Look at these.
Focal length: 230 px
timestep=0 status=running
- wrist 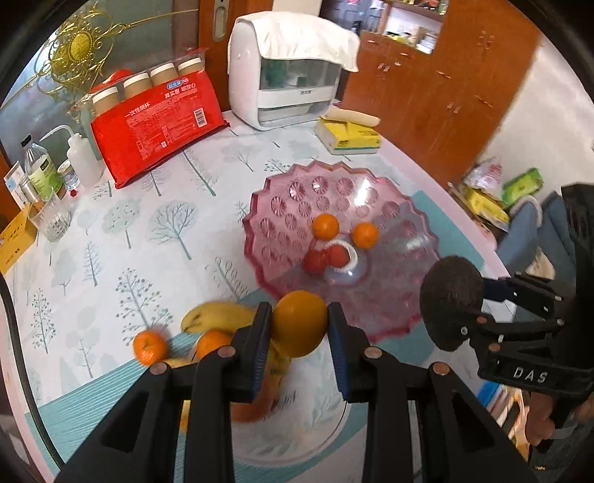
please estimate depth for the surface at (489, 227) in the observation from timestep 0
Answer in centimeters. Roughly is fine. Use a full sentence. The surface at (489, 227) in the observation from timestep 0 is at a depth of 110 centimeters.
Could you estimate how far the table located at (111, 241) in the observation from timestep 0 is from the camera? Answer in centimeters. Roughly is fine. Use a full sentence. The z-distance from the camera to the table located at (111, 241) in the observation from timestep 0 is 29 centimeters.
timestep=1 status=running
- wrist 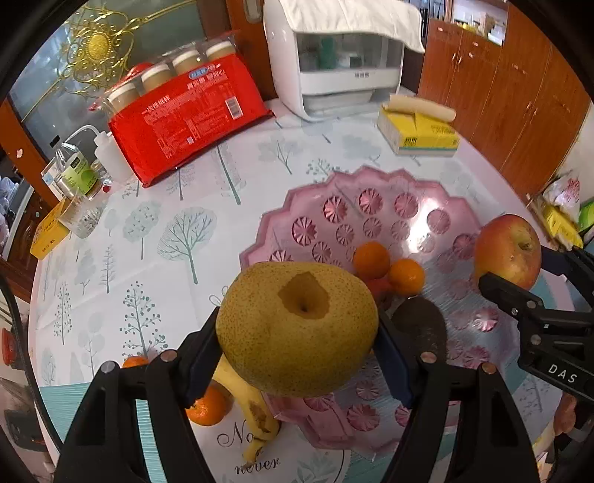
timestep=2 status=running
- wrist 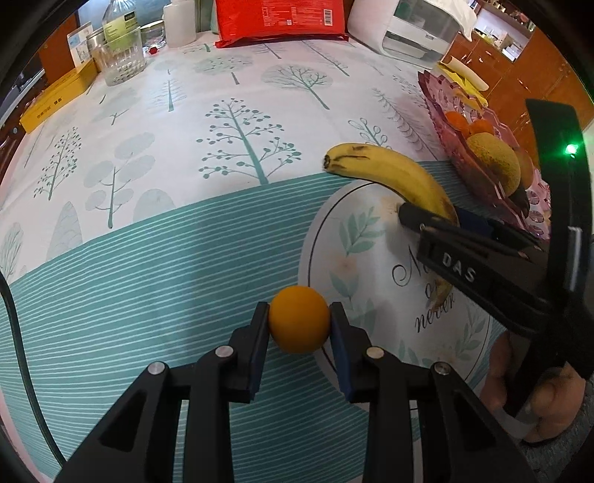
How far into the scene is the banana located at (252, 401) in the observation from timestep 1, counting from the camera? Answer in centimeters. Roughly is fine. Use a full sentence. The depth at the banana located at (252, 401) in the observation from timestep 1 is 17 centimeters.
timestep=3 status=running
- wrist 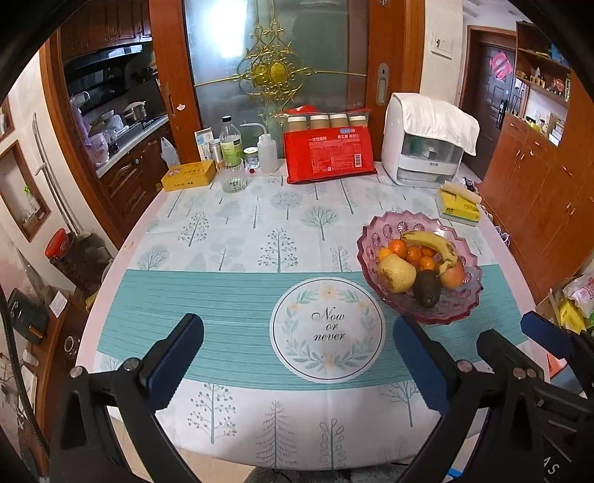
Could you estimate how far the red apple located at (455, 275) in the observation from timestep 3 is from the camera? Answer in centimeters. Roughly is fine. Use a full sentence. The z-distance from the camera to the red apple located at (455, 275) in the observation from timestep 3 is 35 centimeters.
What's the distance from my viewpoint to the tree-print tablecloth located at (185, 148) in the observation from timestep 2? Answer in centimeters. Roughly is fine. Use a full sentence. The tree-print tablecloth located at (185, 148) in the observation from timestep 2 has a depth from the camera of 17 centimeters.
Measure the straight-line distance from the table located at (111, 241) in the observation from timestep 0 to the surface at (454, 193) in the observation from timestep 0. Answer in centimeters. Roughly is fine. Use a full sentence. The straight-line distance between the table located at (111, 241) in the observation from timestep 0 and the surface at (454, 193) in the observation from timestep 0 is 177 centimeters.
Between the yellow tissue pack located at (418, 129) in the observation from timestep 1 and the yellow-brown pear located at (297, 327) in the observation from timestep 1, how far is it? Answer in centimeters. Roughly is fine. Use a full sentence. The yellow-brown pear located at (297, 327) in the observation from timestep 1 and the yellow tissue pack located at (418, 129) in the observation from timestep 1 are 38 centimeters apart.
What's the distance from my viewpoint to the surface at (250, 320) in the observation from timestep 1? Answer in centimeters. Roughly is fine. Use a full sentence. Relative to the camera, the surface at (250, 320) in the observation from timestep 1 sits at a depth of 8 centimeters.
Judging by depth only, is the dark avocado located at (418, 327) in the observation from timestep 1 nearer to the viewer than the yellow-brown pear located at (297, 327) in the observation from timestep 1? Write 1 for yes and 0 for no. 0
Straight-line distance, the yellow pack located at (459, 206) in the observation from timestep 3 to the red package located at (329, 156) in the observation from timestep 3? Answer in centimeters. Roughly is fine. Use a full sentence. The straight-line distance between the yellow pack located at (459, 206) in the observation from timestep 3 and the red package located at (329, 156) in the observation from timestep 3 is 41 centimeters.
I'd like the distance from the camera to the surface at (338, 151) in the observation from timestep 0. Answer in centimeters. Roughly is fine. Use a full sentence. Along the camera's viewing axis, the surface at (338, 151) in the observation from timestep 0 is 47 centimeters out.
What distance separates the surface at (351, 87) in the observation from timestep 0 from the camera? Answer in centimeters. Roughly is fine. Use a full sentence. The range from the camera to the surface at (351, 87) in the observation from timestep 0 is 176 centimeters.
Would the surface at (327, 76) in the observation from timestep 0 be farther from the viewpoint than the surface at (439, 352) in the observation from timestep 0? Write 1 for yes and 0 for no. 1
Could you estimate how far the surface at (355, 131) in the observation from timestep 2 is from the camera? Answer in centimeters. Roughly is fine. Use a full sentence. Seen from the camera, the surface at (355, 131) in the observation from timestep 2 lies at a depth of 21 centimeters.
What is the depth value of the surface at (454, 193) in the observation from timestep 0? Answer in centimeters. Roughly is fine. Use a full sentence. The camera's distance to the surface at (454, 193) in the observation from timestep 0 comes out to 127 centimeters.
